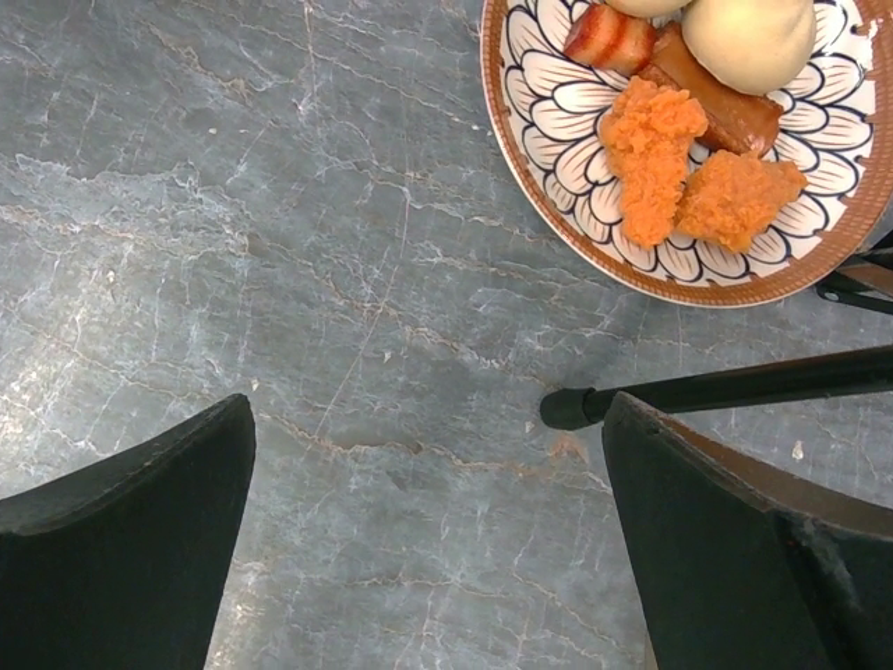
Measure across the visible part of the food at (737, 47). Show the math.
True size ≈ 5.0 cm
Opposite edges: (689, 47), (812, 47)
Size in the image = 812 − 689 = 123 px
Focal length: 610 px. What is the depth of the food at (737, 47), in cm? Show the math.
Distance from the camera = focal length × true size / size in the image = 610 × 5.0 / 123 = 24.8 cm
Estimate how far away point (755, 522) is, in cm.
8.0
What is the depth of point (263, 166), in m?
0.259
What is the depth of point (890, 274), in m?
0.221
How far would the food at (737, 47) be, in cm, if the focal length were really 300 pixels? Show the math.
Distance from the camera = focal length × true size / size in the image = 300 × 5.0 / 123 = 12.2 cm
